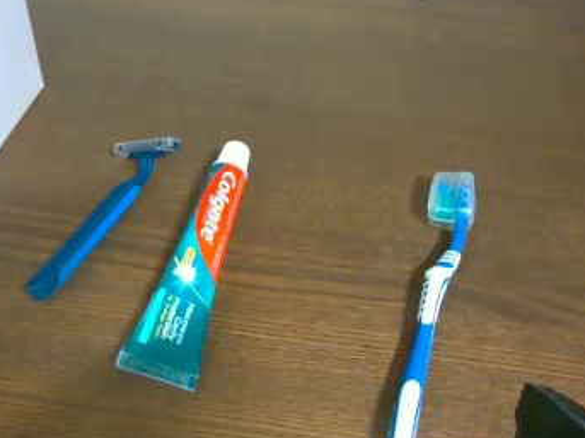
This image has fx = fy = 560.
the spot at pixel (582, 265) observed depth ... 314 mm
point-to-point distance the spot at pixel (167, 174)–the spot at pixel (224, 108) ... 76 mm
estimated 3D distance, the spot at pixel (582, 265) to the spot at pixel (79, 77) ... 333 mm
